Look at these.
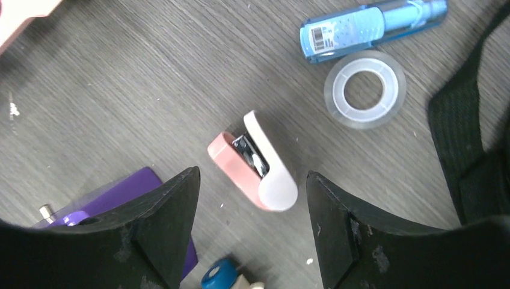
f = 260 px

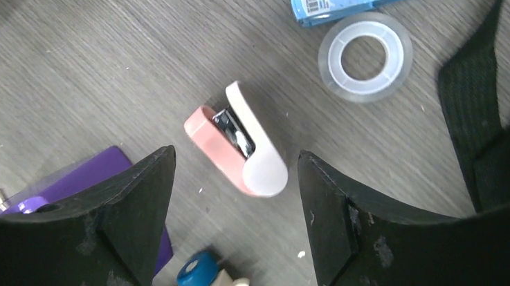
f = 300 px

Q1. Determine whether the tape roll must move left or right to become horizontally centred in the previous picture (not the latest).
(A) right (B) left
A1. (B)

